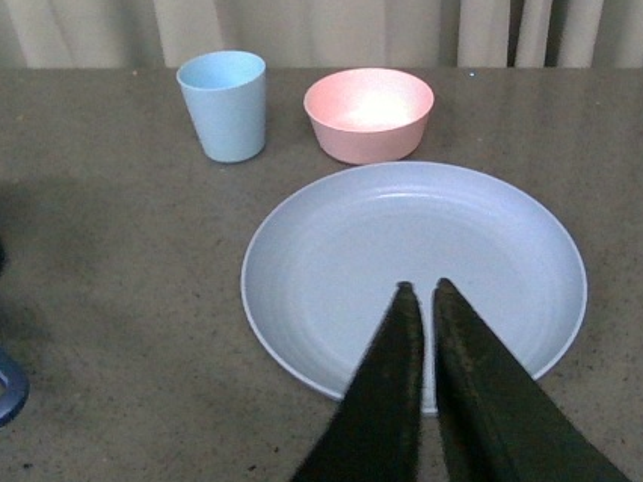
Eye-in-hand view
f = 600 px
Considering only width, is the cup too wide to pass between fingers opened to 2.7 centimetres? yep
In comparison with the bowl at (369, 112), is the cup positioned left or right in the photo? left
